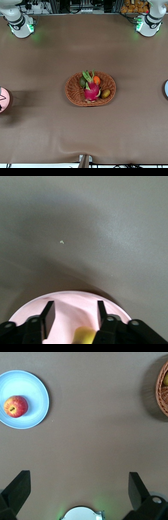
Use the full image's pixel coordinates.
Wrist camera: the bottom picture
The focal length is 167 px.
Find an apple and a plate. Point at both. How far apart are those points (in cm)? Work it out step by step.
Apple: pixel (15, 406), depth ~ 52.6 cm
Plate: pixel (33, 389), depth ~ 57.6 cm
Offset across the image ~ 7.4 cm
Depth offset = 57.6 - 52.6 = 5.0 cm
Straight-line distance = sqrt(offset across the image**2 + depth offset**2) = sqrt(7.4**2 + 5.0**2) = 8.9 cm
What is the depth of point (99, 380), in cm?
58.9
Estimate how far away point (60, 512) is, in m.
0.712
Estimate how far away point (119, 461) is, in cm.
67.1
